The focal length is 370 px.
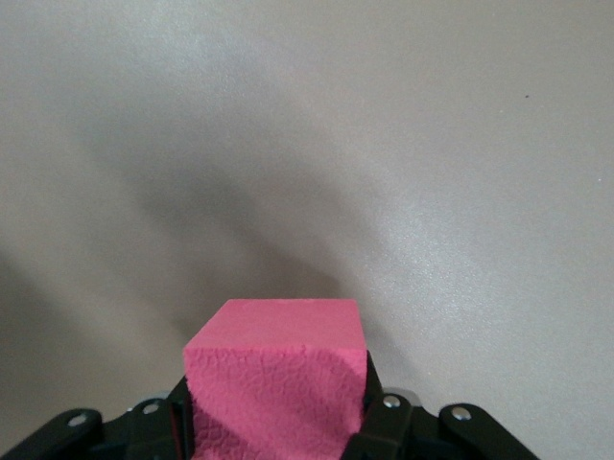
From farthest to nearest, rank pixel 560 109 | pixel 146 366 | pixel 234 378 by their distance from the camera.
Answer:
pixel 146 366 > pixel 560 109 > pixel 234 378

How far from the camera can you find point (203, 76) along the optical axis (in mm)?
203

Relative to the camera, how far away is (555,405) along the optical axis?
0.643 feet

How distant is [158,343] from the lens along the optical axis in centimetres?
21.0

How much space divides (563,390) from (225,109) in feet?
0.774

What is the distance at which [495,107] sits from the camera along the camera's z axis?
0.632ft

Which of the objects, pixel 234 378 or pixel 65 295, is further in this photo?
pixel 65 295

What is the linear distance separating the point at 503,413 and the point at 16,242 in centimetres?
29.0

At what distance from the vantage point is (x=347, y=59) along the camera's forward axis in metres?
0.197

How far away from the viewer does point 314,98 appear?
0.199 meters

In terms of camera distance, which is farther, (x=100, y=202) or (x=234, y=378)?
(x=100, y=202)

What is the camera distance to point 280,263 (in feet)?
0.668

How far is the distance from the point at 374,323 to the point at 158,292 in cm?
12.2

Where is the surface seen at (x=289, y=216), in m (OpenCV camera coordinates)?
(-0.011, -0.008, 0.202)

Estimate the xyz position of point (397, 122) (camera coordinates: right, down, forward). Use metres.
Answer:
(0.047, -0.058, 0.196)

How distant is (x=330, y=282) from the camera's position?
7.96 inches

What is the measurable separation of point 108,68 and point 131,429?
0.626 ft

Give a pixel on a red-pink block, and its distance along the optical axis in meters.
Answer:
[279, 382], 0.118 meters
